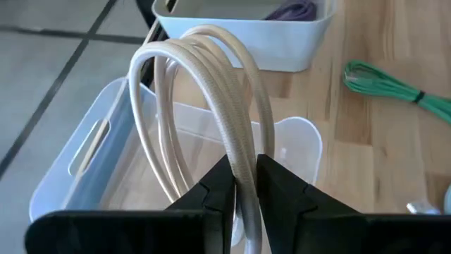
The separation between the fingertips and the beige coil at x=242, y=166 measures 0.03 m.
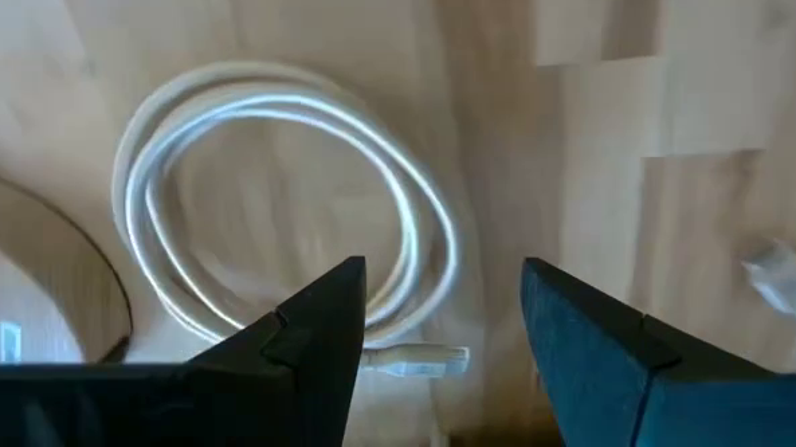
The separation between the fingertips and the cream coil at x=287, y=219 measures 0.11 m.
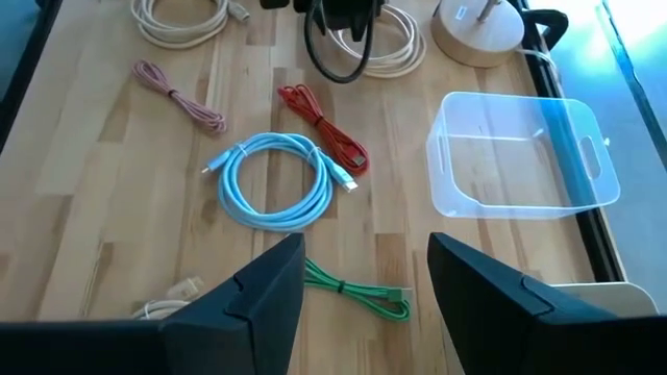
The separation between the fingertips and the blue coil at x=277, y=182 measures 0.33 m.
